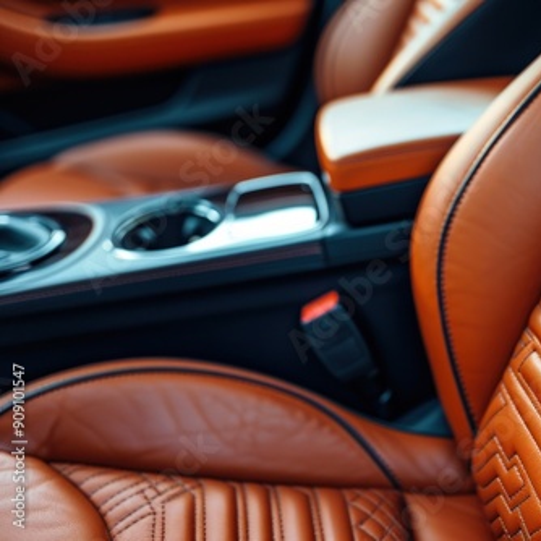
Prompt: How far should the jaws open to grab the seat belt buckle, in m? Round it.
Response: About 0.04 metres across.

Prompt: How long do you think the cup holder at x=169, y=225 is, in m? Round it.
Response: Around 0.09 metres long.

